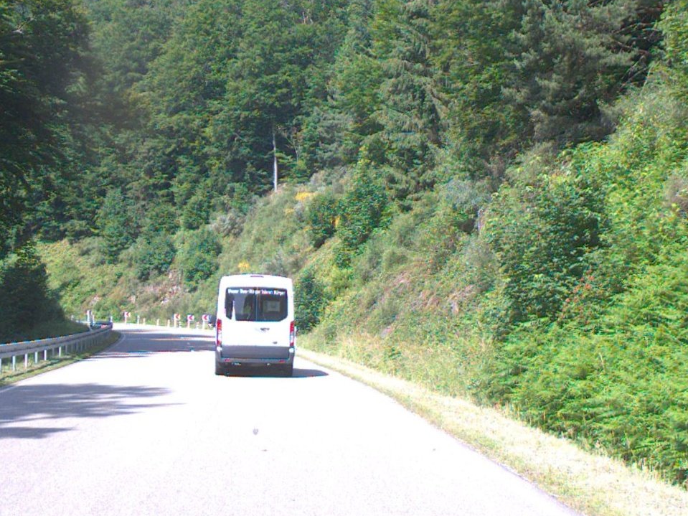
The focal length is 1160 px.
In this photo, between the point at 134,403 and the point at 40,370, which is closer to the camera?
the point at 134,403

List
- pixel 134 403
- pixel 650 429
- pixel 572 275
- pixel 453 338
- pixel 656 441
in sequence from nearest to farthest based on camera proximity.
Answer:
pixel 656 441
pixel 650 429
pixel 134 403
pixel 572 275
pixel 453 338

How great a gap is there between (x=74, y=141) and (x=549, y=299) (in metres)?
29.5

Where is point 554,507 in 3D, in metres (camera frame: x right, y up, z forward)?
(1.74, -1.96, 9.51)

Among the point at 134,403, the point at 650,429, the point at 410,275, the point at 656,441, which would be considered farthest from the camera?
the point at 410,275

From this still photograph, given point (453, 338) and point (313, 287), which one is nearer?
point (453, 338)

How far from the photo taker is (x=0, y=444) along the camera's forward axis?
1360cm

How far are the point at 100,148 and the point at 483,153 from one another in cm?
1940

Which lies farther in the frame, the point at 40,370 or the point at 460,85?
the point at 460,85

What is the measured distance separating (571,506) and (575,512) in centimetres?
20

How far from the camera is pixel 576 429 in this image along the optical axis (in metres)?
16.8

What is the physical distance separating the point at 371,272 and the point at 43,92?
71.2ft

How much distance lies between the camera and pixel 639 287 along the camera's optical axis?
21.1 m

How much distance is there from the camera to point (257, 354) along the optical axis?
28.2 metres

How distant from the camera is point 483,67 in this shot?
182ft

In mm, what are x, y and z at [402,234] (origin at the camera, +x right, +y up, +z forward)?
(3249, 1247, 65470)

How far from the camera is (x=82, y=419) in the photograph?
16890mm

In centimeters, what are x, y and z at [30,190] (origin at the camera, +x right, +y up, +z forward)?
(-1237, 255, 4553)

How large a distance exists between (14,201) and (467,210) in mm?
20595

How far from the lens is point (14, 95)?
48023 mm

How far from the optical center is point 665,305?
1857cm

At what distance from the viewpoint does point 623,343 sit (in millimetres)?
18896

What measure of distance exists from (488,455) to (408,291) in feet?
137
